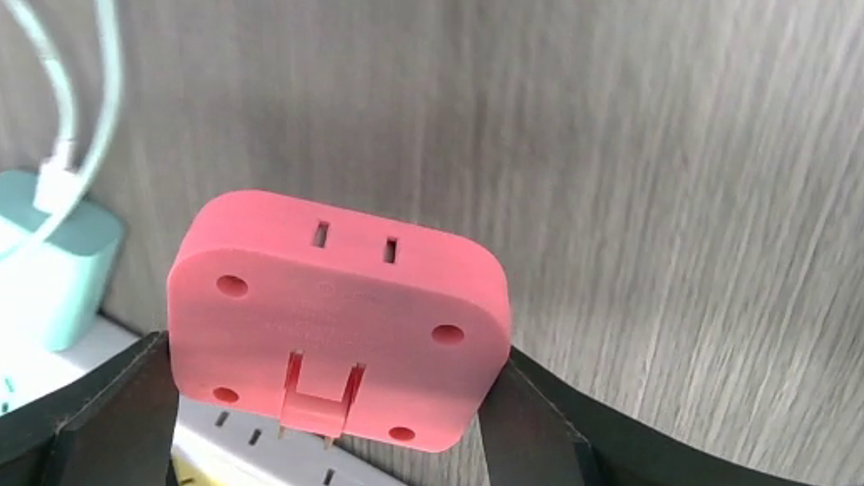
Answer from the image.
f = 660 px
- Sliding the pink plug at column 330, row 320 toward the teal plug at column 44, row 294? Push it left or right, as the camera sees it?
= left
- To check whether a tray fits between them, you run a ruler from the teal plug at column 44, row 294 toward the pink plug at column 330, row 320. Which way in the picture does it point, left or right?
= right
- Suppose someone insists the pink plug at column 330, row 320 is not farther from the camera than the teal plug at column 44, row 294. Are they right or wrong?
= right
